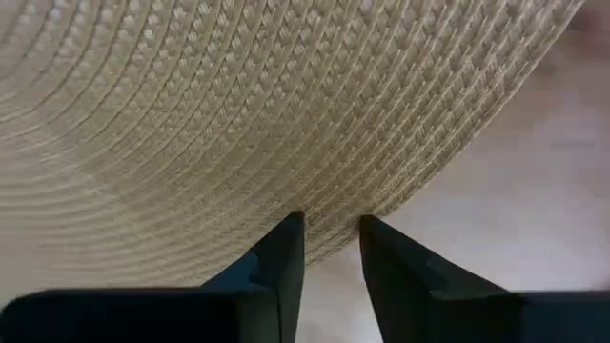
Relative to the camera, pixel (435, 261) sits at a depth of 6.9cm.
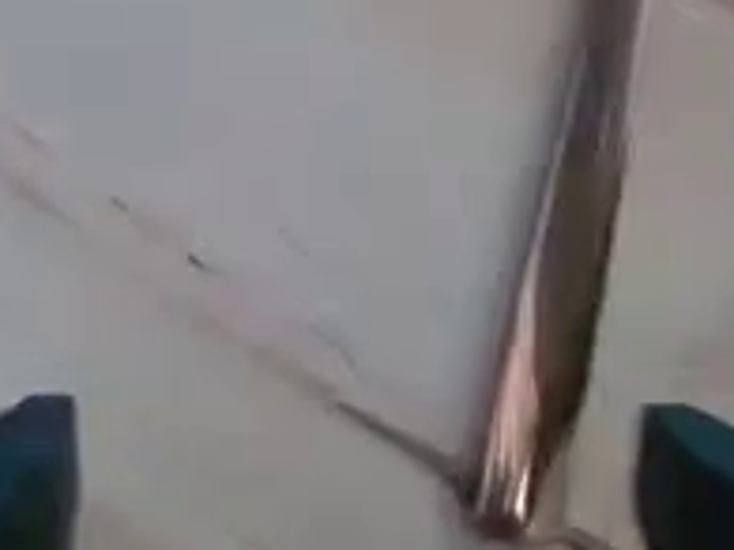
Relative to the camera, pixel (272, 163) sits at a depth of 20.6cm.
